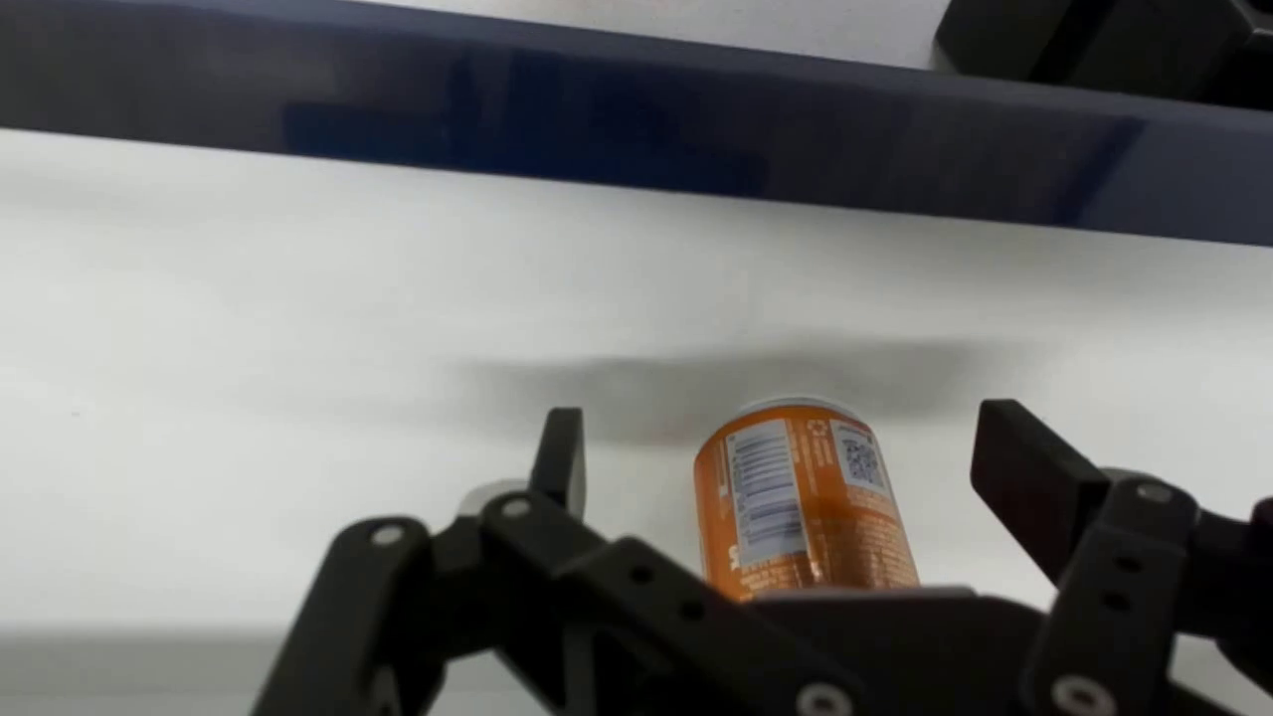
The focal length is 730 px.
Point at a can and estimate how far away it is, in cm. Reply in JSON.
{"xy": [804, 498], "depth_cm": 20.0}
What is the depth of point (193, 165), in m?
0.151
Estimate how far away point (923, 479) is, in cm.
24.8
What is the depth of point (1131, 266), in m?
0.188
